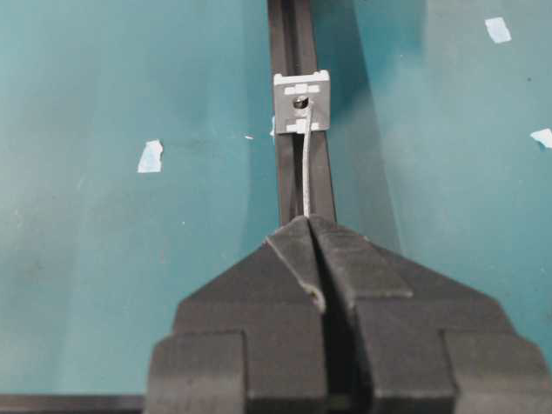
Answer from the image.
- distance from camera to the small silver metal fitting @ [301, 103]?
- 200mm.
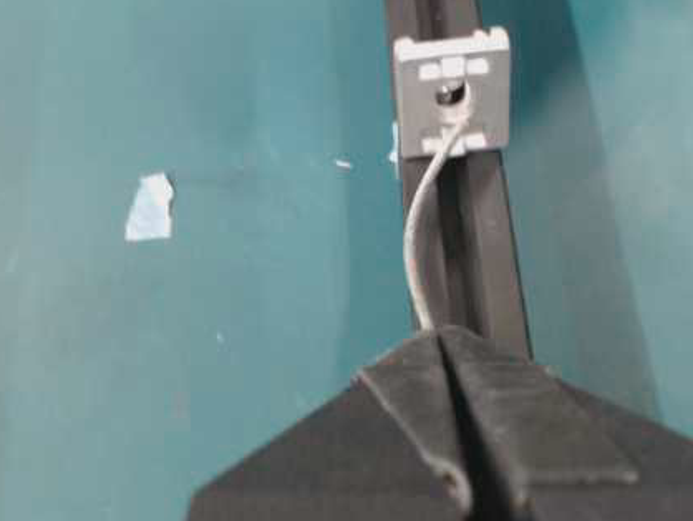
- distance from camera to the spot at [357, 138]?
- 253mm.
